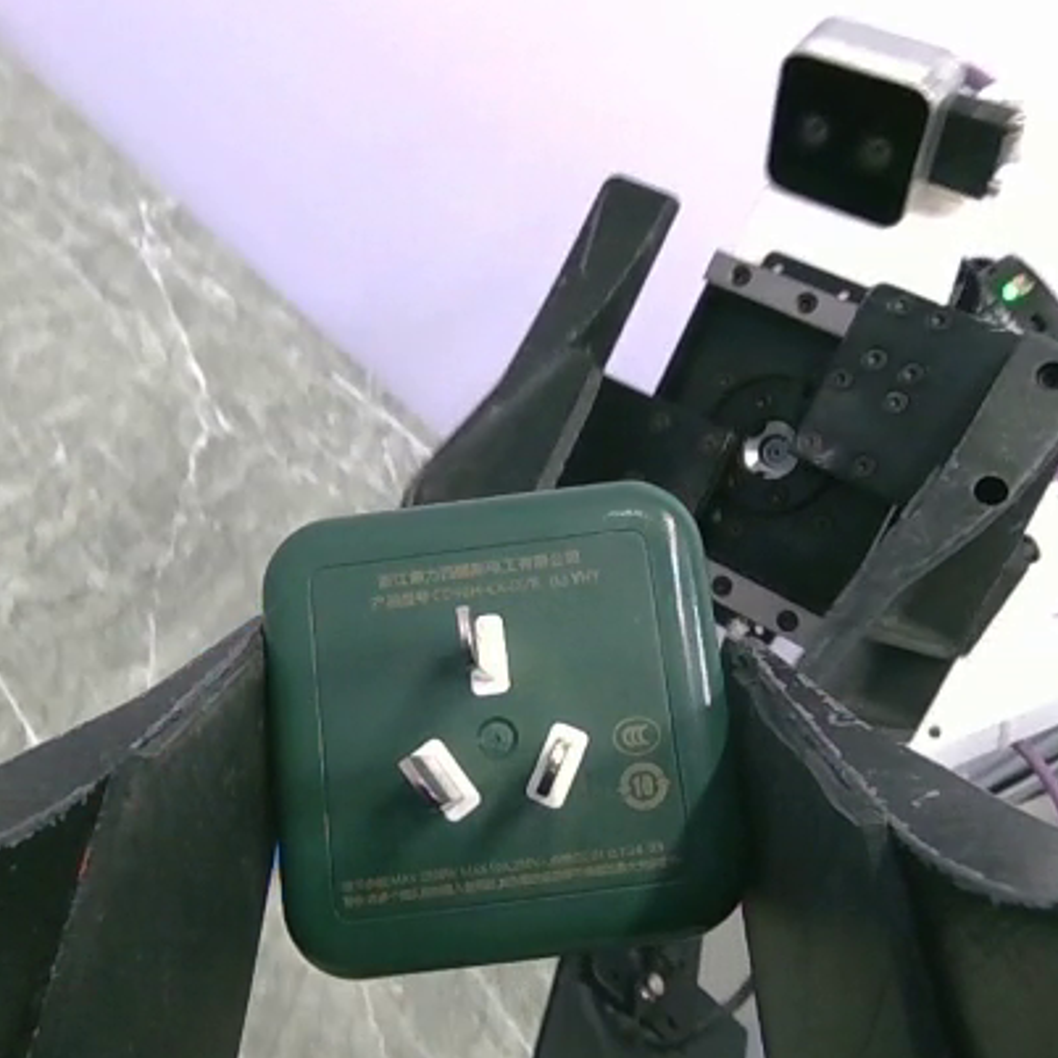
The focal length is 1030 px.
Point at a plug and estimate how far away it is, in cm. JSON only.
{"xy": [496, 764], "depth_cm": 12.2}
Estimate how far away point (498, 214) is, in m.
0.74
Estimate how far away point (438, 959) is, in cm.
12.0
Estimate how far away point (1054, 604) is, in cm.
41.2
